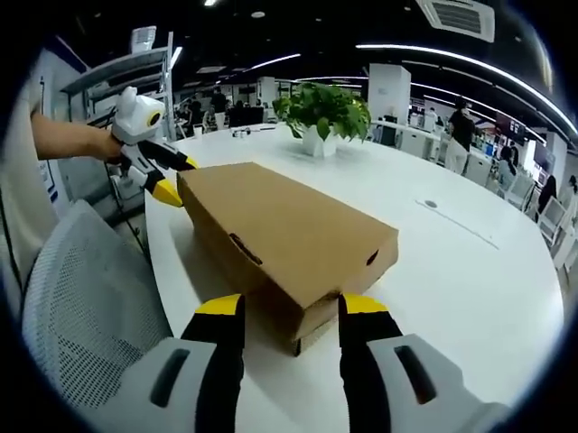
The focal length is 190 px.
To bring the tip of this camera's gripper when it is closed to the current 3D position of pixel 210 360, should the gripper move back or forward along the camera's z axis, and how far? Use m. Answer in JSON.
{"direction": "back", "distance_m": 0.079}

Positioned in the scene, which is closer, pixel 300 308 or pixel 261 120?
pixel 300 308

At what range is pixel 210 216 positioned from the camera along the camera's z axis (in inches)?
6.17

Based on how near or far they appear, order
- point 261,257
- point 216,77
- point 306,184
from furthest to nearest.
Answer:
point 216,77
point 306,184
point 261,257

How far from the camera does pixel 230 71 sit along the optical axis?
16.263 ft

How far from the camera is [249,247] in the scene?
128mm

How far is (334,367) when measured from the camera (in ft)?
0.47

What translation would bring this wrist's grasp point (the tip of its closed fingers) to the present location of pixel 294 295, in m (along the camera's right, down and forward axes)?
(-0.009, -0.010, -0.029)

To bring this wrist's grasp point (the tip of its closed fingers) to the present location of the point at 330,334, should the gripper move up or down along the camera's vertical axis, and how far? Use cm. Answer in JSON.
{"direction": "down", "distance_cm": 8.0}

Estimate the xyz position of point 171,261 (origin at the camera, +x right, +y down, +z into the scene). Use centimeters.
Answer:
(-19.6, 7.9, 26.4)

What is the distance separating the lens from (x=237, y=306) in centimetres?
9.3

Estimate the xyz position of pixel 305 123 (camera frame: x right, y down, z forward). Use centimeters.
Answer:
(5.6, -32.0, 62.1)

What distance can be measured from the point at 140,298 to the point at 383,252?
30.6cm

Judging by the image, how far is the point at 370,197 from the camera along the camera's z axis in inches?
17.44

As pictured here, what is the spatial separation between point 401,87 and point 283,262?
592.4 centimetres

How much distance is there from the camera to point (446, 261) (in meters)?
0.25

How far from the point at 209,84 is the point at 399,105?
20.429 ft

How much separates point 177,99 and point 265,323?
735.5 cm

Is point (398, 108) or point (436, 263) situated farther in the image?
point (398, 108)

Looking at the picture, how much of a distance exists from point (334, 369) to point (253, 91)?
7266 mm

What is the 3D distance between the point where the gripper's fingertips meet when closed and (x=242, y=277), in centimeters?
4.8

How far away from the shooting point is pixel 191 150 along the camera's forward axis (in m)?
0.93

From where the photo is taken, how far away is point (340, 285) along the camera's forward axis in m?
0.11

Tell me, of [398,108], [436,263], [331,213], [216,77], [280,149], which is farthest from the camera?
[216,77]

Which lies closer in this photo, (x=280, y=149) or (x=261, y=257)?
(x=261, y=257)

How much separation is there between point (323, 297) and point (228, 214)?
0.10 meters

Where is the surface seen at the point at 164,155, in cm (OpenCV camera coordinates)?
(-21.4, -9.9, 26.4)
